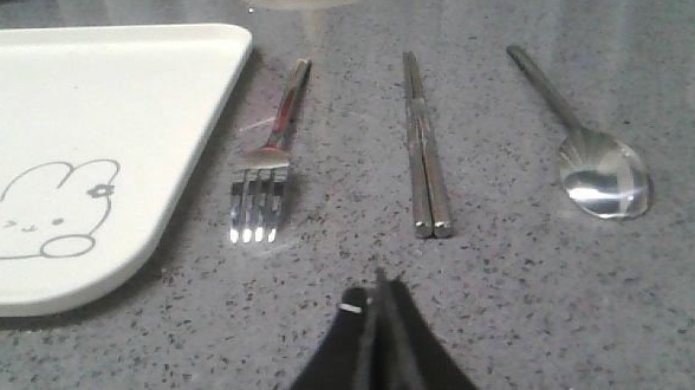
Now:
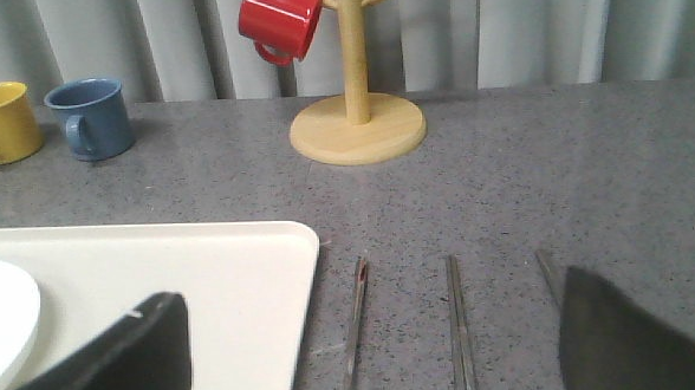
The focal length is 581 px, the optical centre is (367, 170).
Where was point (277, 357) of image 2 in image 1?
[191, 130]
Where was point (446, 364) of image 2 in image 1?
[399, 130]
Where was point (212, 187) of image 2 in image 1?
[133, 14]
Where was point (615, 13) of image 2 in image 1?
out of view
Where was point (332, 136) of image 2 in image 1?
out of view
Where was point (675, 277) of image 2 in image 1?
[667, 60]
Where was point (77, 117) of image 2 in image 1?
out of view
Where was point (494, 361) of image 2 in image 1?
[457, 126]
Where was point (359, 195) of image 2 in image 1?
[306, 17]
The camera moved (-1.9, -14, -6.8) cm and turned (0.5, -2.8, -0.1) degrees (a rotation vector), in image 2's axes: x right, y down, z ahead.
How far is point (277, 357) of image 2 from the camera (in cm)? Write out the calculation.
Match in image 1: (191, 130)
Lens distortion: small
With the camera's turn undone = (191, 130) rotated by (-0.5, 2.8, 0.1) degrees = (222, 135)
Shift in y = 135 − 357 = -222 px
Pixels from centre = 135 − 170 = -35 px
Depth = (focal length × move down − pixels from centre × move ahead) ÷ shift = (581 × (-14) − (-35) × (-6.8)) ÷ (-222) = (-8134 − 238) ÷ (-222) = -8372 ÷ (-222) = 37.7 cm
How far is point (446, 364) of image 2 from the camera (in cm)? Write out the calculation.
Match in image 1: (399, 130)
Lens distortion: small
With the camera's turn undone = (399, 130) rotated by (-0.5, 2.8, 0.1) degrees = (428, 135)
Shift in y = 135 − 364 = -229 px
Pixels from centre = 135 − 170 = -35 px
Depth = (focal length × move down − pixels from centre × move ahead) ÷ shift = (581 × (-14) − (-35) × (-6.8)) ÷ (-229) = (-8134 − 238) ÷ (-229) = -8372 ÷ (-229) = 36.6 cm
